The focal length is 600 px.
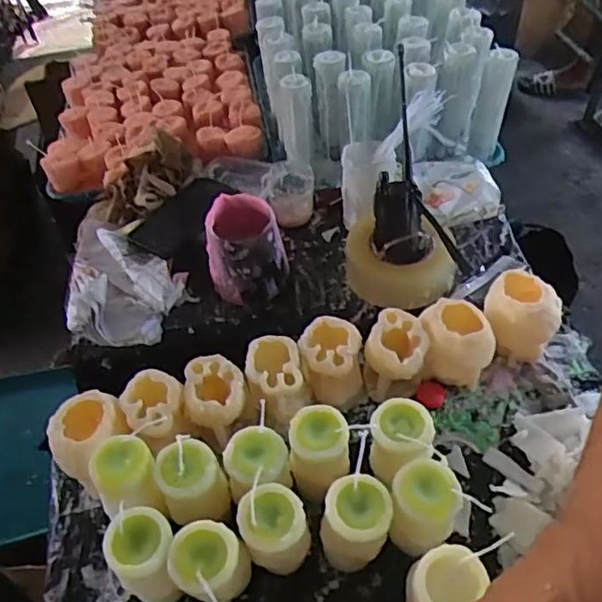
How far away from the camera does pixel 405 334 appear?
610 mm

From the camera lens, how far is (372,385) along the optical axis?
2.144 ft

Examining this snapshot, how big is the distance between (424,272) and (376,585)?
1.181 feet

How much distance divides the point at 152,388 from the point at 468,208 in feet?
1.568

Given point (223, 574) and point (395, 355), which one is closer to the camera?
point (223, 574)

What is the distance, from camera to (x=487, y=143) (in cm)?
89.1

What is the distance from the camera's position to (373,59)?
2.728 feet

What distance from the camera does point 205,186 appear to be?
2.945ft

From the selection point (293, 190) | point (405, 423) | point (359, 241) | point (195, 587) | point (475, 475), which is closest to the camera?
point (195, 587)

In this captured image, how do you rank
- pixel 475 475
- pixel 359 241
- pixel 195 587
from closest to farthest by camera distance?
pixel 195 587
pixel 475 475
pixel 359 241

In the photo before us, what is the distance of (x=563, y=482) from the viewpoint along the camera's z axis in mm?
546

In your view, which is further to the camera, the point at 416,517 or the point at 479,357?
the point at 479,357

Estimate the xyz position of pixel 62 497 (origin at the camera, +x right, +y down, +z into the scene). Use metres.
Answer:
(-0.242, 0.199, 0.604)

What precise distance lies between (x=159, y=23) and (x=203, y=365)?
1.070 meters

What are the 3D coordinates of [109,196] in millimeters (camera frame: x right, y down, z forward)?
(-292, -160, 910)

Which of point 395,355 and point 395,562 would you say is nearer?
point 395,562

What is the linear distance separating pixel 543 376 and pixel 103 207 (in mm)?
653

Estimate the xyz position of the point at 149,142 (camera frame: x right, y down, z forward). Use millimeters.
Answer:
(-232, -242, 912)

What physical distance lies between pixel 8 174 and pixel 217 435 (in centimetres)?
160.4

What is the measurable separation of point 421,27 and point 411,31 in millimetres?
29

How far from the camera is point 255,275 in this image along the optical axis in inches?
28.22

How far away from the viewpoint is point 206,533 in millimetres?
456

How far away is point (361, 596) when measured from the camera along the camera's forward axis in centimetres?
52.2
